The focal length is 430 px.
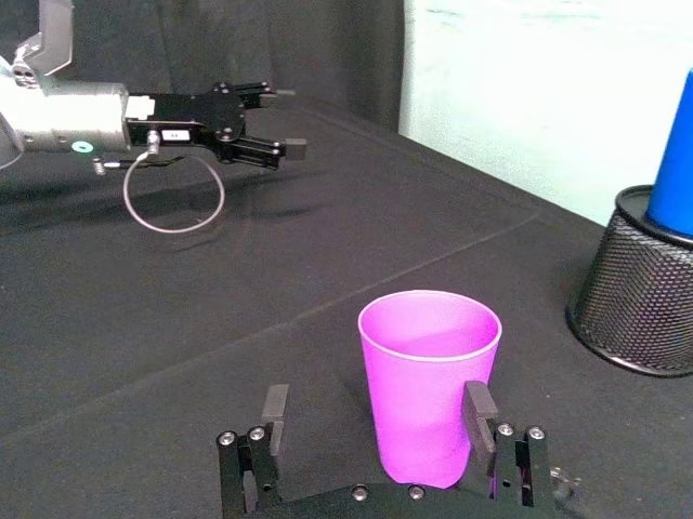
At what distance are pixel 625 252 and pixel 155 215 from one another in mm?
414

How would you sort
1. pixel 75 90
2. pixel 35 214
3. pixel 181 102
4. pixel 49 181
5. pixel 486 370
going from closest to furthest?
pixel 486 370
pixel 75 90
pixel 181 102
pixel 35 214
pixel 49 181

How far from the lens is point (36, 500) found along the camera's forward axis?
20.8 centimetres

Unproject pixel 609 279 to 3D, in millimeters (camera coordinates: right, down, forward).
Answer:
(170, 13, 274)

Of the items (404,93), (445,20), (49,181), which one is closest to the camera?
(49,181)

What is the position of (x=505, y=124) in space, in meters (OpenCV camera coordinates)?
(0.307, -0.261, 0.818)

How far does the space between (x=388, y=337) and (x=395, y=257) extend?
17.6cm

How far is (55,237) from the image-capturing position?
410 millimetres

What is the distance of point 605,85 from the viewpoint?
25.10 inches

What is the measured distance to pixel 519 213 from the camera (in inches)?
18.05

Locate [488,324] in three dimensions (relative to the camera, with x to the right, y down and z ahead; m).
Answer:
(0.066, 0.030, 0.195)

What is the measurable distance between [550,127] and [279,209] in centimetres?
53.8

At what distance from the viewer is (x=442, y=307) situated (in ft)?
0.70

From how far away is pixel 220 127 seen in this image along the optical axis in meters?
0.36

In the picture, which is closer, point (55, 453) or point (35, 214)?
point (55, 453)

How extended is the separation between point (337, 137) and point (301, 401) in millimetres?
483

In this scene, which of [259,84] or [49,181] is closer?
[259,84]

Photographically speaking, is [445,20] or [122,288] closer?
[122,288]

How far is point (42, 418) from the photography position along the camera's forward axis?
245mm

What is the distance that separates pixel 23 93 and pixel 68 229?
14.3 cm

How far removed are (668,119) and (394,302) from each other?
0.60 meters

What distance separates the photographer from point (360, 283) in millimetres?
355

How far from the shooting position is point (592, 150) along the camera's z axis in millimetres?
684
